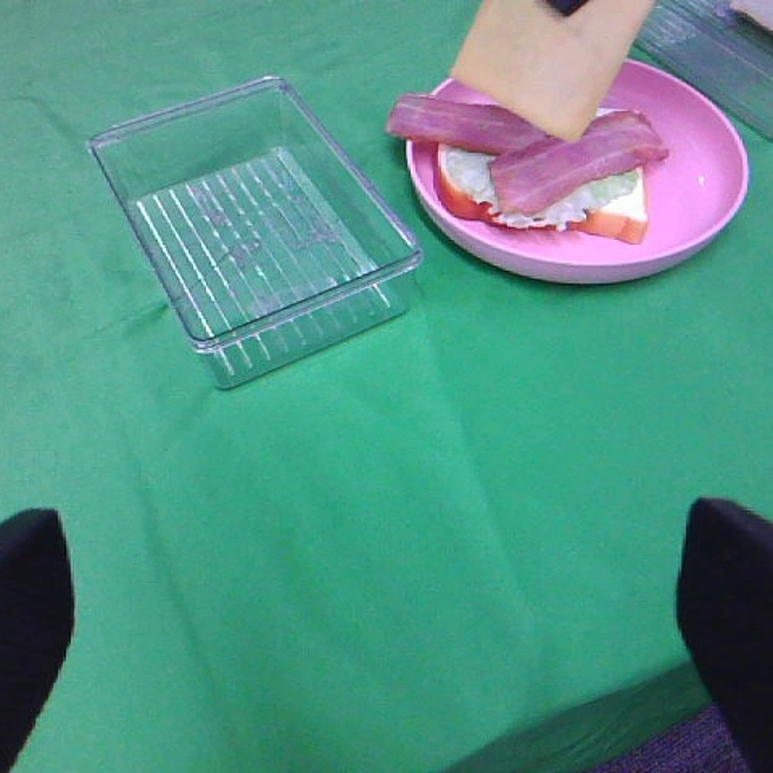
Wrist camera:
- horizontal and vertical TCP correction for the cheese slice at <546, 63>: Right by 9.5 centimetres and up by 6.5 centimetres.
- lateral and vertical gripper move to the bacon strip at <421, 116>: Right by 3.7 centimetres and up by 3.2 centimetres.
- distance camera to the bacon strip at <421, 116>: 51.4 centimetres.
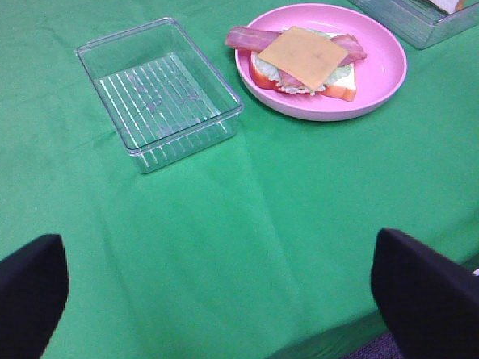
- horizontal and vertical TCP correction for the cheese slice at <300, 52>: Right by 10.6 centimetres and up by 1.6 centimetres.
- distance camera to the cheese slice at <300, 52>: 49.5 centimetres.
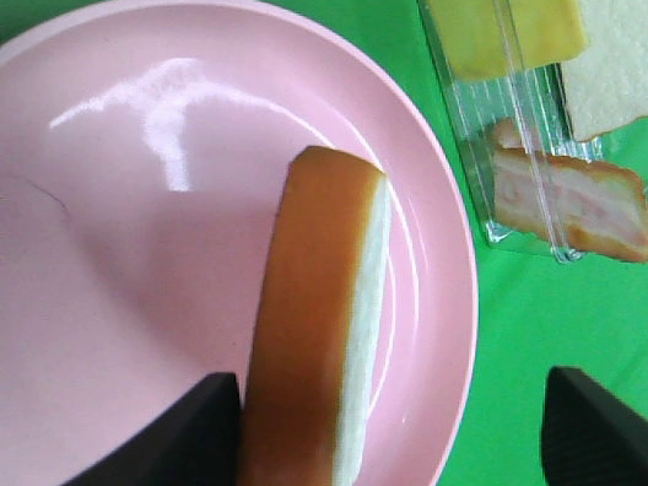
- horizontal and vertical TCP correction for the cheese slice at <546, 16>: Right by 6.2 centimetres and up by 7.5 centimetres.
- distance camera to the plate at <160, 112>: 19.3 centimetres.
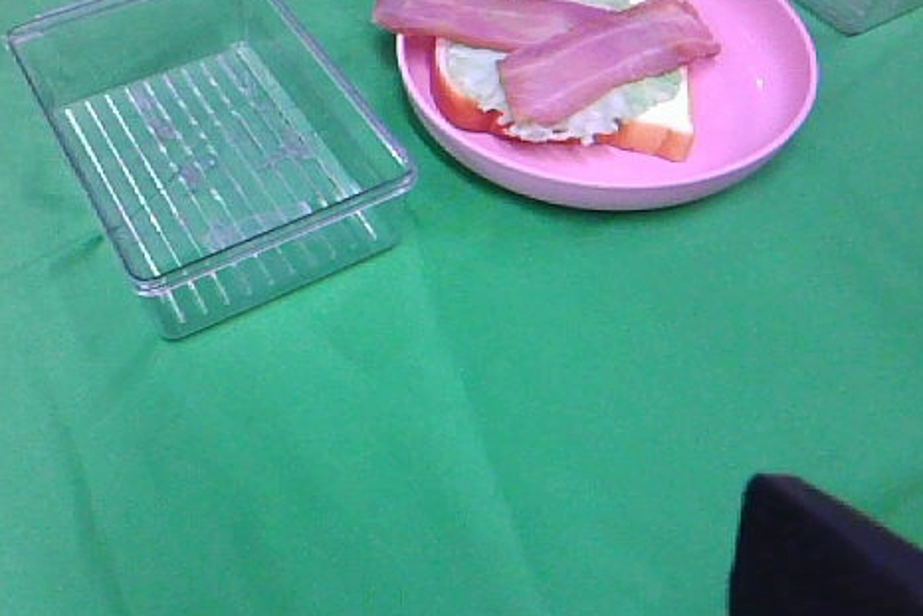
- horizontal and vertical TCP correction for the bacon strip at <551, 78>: Right by 10.0 centimetres and up by 0.1 centimetres.
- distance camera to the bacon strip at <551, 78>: 47.6 centimetres.
